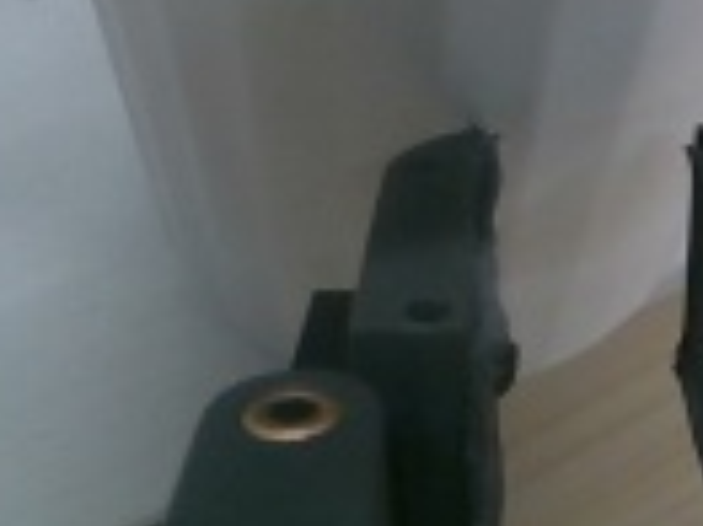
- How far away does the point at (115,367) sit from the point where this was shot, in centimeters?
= 16.8
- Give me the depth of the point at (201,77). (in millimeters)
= 100
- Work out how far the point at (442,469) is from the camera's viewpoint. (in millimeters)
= 76
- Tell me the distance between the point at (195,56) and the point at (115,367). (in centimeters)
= 7.9
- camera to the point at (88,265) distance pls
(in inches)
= 6.9
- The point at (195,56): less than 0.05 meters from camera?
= No.
